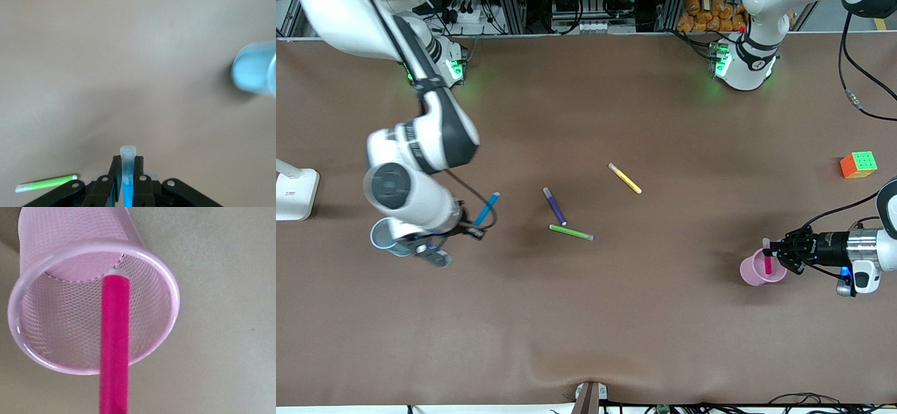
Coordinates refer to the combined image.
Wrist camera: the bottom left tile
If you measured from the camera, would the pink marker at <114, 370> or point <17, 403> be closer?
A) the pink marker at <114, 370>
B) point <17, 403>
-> A)
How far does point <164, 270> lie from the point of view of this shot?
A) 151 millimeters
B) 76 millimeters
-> A)
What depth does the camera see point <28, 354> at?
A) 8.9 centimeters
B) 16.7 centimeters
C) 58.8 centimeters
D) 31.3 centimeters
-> B)
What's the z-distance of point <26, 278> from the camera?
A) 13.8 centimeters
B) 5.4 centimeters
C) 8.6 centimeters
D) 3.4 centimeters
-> A)
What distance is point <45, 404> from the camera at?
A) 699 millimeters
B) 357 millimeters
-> B)
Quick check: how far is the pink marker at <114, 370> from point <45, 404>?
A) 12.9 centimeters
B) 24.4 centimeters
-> B)
